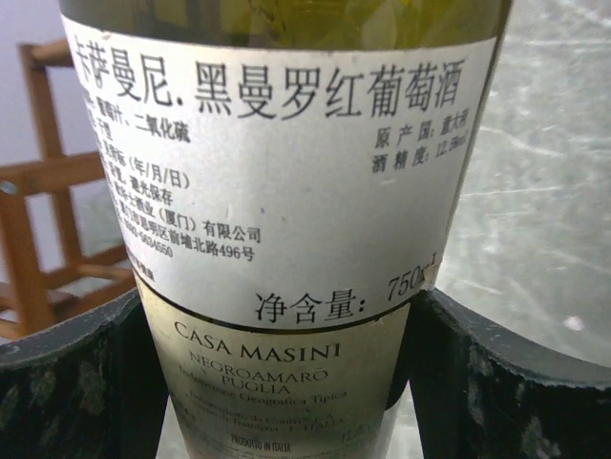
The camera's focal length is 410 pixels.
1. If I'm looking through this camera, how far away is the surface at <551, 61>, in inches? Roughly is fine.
Around 16 in.
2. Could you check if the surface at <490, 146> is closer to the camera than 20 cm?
No.
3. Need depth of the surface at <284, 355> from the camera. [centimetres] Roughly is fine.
Around 8 cm.
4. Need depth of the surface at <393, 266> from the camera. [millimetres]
Around 76 mm.
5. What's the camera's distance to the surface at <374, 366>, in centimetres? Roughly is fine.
Around 9 cm.
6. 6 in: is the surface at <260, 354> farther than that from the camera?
No.
